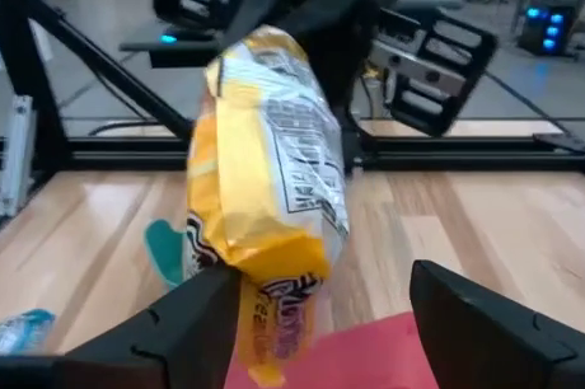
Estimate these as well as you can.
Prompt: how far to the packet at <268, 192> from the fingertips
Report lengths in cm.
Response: 2.8 centimeters.

